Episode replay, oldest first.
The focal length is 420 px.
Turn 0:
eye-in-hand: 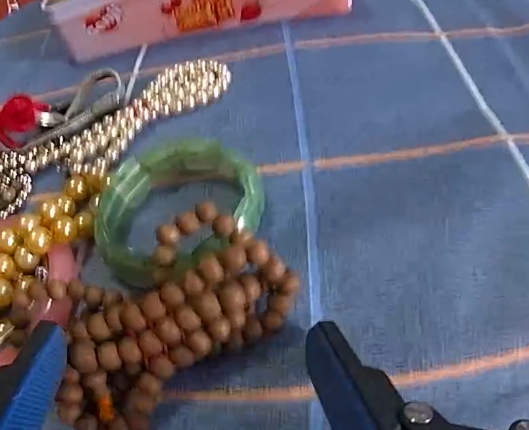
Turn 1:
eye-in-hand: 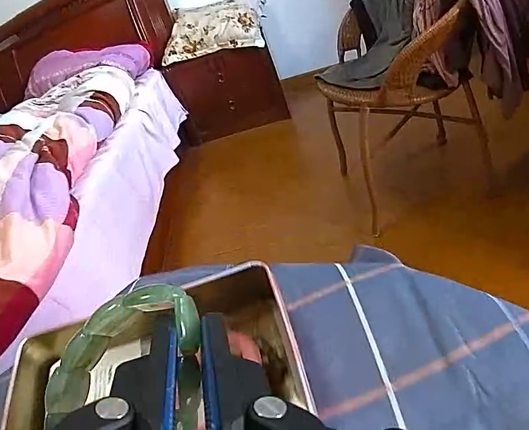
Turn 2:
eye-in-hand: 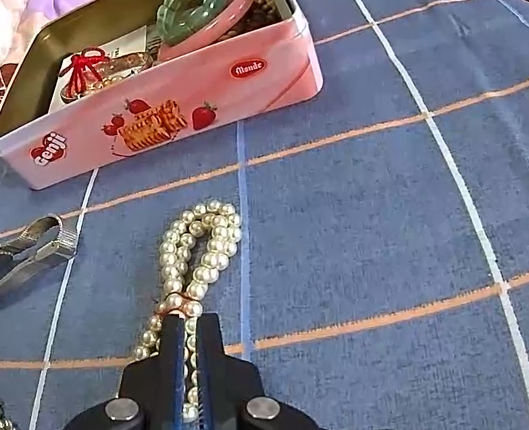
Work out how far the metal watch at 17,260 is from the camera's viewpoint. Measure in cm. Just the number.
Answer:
19.4
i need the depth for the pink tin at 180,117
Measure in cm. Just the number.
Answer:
21.1
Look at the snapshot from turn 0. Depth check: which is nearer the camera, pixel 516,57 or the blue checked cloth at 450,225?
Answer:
blue checked cloth at 450,225
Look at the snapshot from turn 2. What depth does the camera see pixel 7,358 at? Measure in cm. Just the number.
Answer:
16.2
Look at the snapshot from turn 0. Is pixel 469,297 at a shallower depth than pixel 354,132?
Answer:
yes
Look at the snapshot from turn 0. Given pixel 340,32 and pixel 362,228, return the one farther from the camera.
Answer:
pixel 340,32
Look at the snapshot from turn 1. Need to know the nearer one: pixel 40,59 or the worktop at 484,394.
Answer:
worktop at 484,394
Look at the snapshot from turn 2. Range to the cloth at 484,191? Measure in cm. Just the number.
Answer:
14.8
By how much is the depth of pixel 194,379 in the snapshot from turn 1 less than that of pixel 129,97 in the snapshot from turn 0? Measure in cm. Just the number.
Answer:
10.3
